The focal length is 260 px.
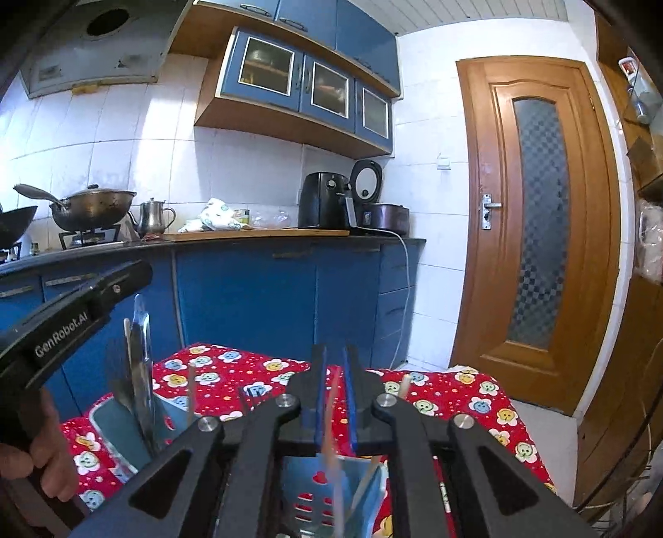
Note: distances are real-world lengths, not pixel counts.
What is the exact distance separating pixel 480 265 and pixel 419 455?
1309 millimetres

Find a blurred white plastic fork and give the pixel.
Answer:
[328, 440]

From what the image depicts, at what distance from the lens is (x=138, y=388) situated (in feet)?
0.446

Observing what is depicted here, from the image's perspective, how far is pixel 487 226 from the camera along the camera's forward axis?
1069 mm

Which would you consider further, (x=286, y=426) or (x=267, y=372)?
(x=267, y=372)

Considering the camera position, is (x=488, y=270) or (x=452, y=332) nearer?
(x=488, y=270)

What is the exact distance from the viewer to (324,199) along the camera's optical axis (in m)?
1.085

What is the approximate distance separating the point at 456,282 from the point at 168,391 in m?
1.347

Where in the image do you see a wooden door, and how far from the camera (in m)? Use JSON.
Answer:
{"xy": [539, 228], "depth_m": 0.884}

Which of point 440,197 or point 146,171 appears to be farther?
point 440,197

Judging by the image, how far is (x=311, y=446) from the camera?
2.45 inches

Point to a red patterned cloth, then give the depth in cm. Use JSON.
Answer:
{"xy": [456, 393], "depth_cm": 32.2}

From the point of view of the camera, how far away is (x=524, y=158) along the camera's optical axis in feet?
2.802

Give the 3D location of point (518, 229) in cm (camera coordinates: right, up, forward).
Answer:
(89.3, 27.8, 95.6)

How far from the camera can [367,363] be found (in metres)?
1.224

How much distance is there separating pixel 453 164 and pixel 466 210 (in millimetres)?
273

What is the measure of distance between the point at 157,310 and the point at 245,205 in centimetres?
77.1

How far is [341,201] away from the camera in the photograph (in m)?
1.116

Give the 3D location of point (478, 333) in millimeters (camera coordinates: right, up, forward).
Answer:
(773, -246, 1172)

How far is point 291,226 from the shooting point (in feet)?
4.229
